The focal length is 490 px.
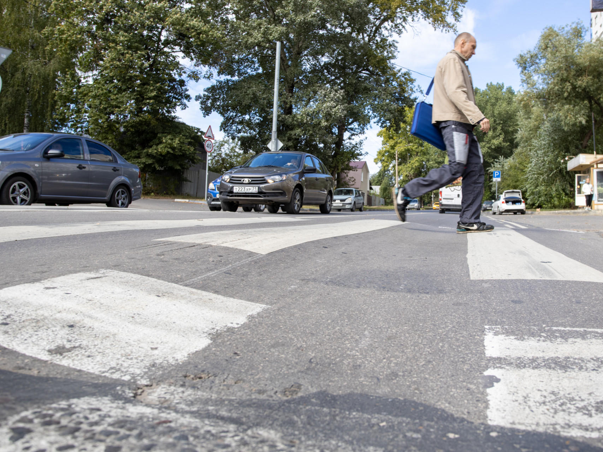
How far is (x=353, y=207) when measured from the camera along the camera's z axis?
32525 millimetres

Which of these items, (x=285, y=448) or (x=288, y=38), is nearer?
(x=285, y=448)

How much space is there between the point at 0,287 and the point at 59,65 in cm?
3262

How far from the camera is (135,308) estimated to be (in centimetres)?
244

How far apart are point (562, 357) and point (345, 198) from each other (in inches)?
1197

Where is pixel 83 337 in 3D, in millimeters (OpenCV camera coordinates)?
(-894, 456, 2027)

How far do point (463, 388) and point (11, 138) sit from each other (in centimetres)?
1076

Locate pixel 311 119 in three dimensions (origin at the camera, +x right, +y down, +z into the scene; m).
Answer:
(0.57, -6.14, 28.37)

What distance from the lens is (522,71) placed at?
3606cm

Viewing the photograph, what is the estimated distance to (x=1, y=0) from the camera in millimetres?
30705

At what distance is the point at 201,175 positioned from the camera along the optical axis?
39108mm

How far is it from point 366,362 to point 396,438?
606 mm

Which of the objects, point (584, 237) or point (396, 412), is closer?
point (396, 412)

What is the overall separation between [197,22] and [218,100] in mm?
5625

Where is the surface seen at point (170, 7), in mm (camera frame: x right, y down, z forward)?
(-7492, -12526, 28326)

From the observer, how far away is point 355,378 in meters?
1.84

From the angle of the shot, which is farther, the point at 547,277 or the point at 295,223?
the point at 295,223

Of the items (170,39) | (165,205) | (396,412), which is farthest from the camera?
(170,39)

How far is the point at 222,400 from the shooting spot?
1.60 m

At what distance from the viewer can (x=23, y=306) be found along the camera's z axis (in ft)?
7.47

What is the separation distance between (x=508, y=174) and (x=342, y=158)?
33.4 meters

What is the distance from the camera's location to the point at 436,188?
544cm

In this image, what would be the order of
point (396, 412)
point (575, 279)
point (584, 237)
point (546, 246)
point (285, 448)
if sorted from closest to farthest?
point (285, 448) → point (396, 412) → point (575, 279) → point (546, 246) → point (584, 237)
